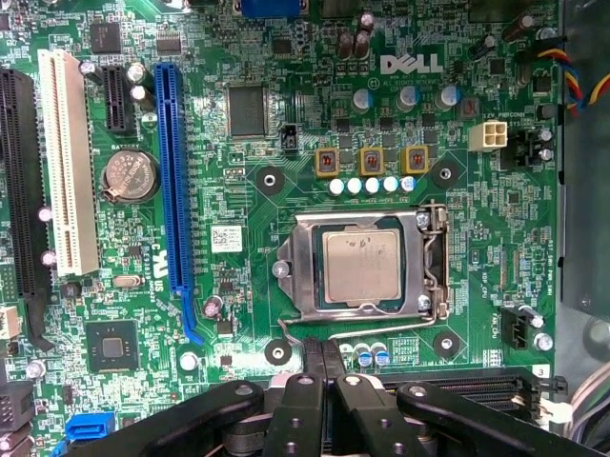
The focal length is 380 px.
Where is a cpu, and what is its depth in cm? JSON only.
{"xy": [361, 268], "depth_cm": 15.9}
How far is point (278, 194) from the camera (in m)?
0.161
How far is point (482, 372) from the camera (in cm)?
16.7
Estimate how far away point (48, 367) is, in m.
0.164
